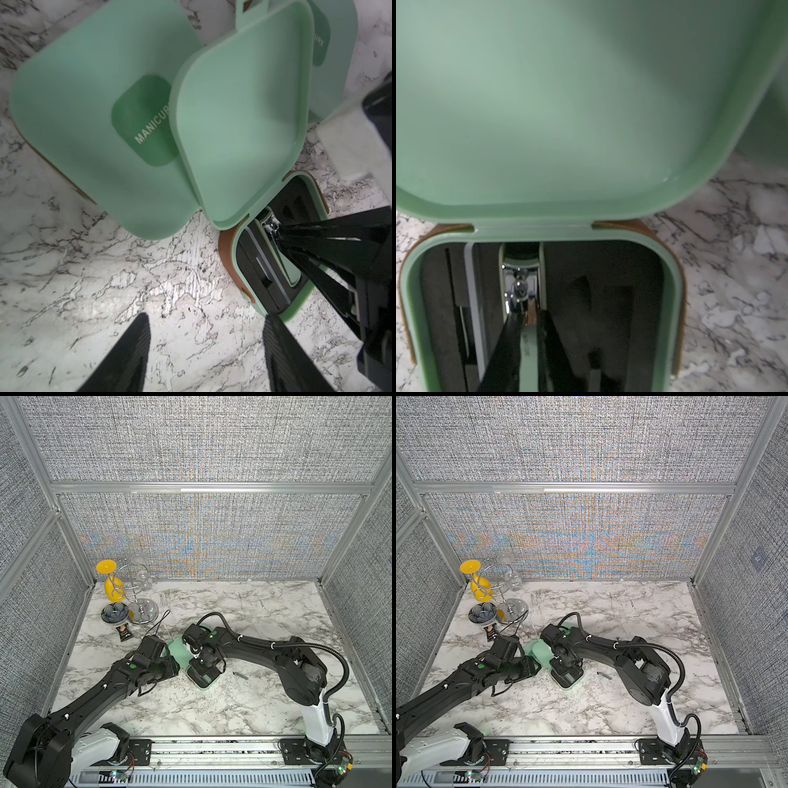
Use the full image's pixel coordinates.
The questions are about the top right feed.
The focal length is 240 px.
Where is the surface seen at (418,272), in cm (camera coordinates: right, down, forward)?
(-6.8, 2.9, 8.1)

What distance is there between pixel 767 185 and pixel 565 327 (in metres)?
0.097

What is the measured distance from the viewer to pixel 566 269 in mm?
94

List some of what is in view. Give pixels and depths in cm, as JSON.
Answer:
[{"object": "clipper", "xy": [521, 287], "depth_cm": 8.9}, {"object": "open case", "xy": [415, 298], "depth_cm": 8.2}]

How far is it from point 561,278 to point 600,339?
0.033 metres

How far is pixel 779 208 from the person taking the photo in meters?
0.119

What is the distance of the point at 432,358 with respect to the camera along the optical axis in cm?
9.4

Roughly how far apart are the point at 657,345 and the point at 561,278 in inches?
1.94

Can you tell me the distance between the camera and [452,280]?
86mm

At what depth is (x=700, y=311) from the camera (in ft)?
0.419

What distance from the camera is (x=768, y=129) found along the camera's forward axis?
8.7 centimetres

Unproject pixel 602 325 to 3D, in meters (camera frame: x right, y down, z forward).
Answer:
(0.003, 0.051, 0.105)

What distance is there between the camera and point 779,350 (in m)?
0.141

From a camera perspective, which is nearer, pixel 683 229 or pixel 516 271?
pixel 516 271

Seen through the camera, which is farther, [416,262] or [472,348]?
[472,348]

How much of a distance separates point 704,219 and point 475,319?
10.4 centimetres

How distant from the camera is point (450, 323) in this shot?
9.1cm

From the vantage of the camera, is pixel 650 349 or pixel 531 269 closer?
pixel 531 269
